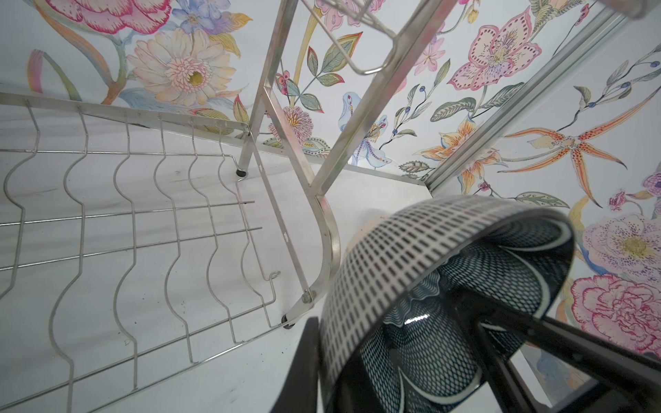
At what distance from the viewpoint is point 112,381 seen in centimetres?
19.3

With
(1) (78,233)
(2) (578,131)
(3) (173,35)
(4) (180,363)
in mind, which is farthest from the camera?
(2) (578,131)

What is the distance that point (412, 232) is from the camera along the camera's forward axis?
0.071 metres

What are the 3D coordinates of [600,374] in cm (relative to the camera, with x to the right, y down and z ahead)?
(10.7, 6.4, 9.1)

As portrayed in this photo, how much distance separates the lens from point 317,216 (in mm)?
211

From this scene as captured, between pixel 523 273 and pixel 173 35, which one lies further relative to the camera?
pixel 173 35

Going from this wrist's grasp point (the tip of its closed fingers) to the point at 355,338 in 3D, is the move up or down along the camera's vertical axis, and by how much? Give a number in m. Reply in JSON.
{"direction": "up", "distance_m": 0.017}

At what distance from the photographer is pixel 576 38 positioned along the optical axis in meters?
0.456

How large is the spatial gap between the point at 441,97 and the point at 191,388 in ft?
2.012

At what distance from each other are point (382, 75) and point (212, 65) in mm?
332

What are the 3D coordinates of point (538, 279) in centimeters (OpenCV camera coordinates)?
(9.8, 3.4, 10.8)

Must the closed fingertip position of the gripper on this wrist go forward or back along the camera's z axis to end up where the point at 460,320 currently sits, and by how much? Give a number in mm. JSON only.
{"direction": "forward", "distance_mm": 36}

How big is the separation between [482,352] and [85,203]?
38.4 centimetres

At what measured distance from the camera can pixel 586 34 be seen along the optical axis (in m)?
0.447

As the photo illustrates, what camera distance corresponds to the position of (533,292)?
0.111 m

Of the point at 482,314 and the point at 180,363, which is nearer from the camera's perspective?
the point at 482,314

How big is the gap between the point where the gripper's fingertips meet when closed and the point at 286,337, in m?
0.212

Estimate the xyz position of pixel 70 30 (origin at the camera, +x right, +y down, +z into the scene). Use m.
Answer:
(-0.327, -0.203, 0.294)

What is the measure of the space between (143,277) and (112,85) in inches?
11.42

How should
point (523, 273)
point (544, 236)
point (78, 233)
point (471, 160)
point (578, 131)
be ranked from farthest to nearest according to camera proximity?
1. point (471, 160)
2. point (578, 131)
3. point (78, 233)
4. point (523, 273)
5. point (544, 236)

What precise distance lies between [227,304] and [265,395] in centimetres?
9.6

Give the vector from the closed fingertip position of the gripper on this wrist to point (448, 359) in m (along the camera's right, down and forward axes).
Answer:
(0.067, 0.030, 0.033)

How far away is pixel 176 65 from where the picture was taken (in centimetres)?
35.1

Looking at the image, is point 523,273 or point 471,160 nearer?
point 523,273

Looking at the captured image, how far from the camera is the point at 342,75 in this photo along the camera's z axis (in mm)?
433

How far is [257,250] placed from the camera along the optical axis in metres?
0.320

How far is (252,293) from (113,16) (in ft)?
1.226
